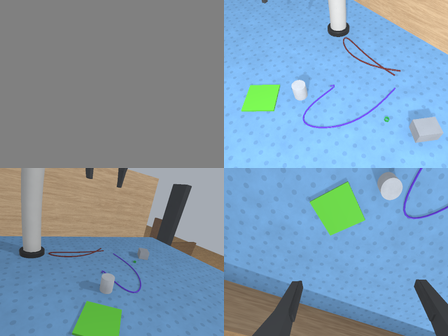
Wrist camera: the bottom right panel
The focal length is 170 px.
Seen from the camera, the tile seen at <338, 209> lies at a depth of 40.2 cm.
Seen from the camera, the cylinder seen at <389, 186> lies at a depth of 32.6 cm.
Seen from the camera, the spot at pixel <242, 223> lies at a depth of 44.3 cm.
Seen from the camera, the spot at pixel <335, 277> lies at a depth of 53.7 cm.
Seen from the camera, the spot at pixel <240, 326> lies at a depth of 48.3 cm.
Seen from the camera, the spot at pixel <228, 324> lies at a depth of 47.4 cm.
